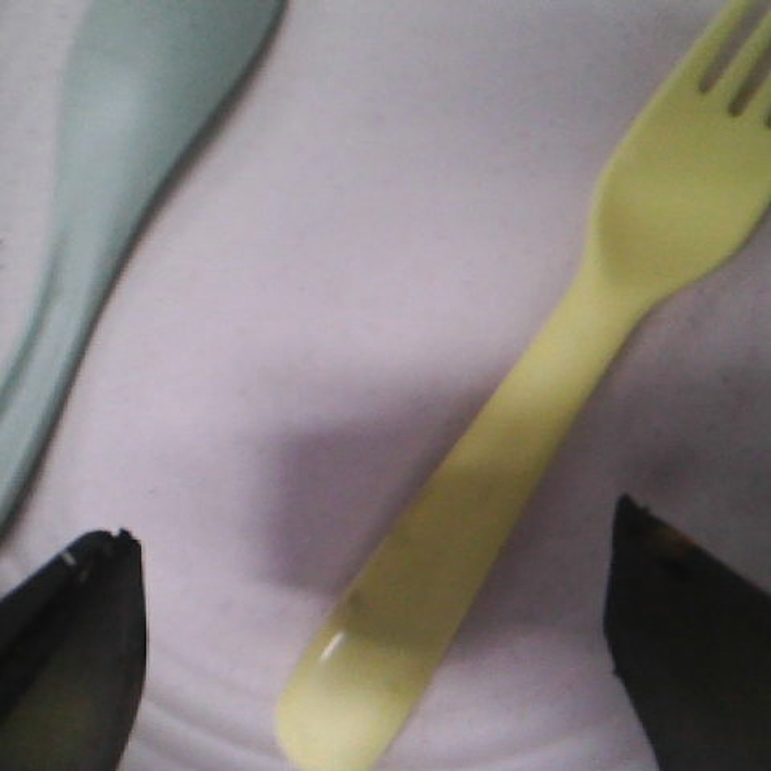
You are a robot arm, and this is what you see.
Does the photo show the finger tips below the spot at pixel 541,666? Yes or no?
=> No
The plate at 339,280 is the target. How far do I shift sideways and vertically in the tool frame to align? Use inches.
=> Left by 0.3 inches, up by 1.2 inches
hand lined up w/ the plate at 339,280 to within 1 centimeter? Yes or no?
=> No
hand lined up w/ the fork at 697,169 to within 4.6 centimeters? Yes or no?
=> No
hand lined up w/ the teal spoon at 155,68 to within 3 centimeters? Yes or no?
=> No
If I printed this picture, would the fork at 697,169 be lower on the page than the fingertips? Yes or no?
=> No
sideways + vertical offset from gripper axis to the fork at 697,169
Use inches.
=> Right by 2.2 inches, up by 2.2 inches
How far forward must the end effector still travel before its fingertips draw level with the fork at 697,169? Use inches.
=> Approximately 1.6 inches
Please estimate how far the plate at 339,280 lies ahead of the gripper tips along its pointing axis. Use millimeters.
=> Approximately 56 millimeters
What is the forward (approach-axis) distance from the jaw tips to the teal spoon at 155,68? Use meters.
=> Approximately 0.064 meters
